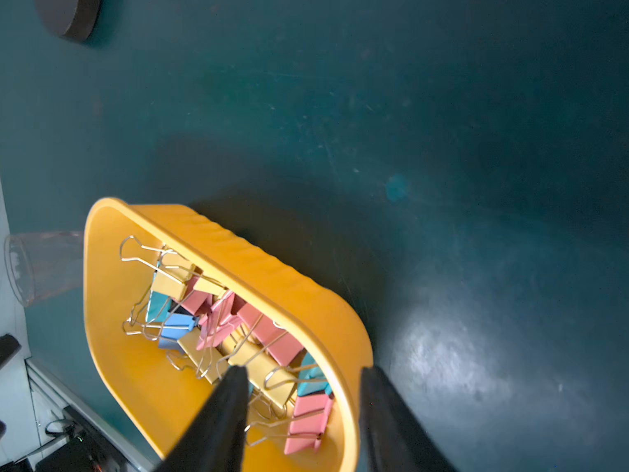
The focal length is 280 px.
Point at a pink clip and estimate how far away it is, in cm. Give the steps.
Pixel: (285, 348)
Opposite edges: (242, 307), (294, 358)
Size in the image = sqrt((294 - 242)^2 + (358 - 307)^2) = 73 px
Actual size ≈ 5.1 cm
Depth = focal length * actual size / size in the image = 280 * 5.1 / 73 = 19.6 cm
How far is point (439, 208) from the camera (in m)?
0.150
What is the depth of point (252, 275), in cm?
16.2
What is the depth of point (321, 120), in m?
0.179
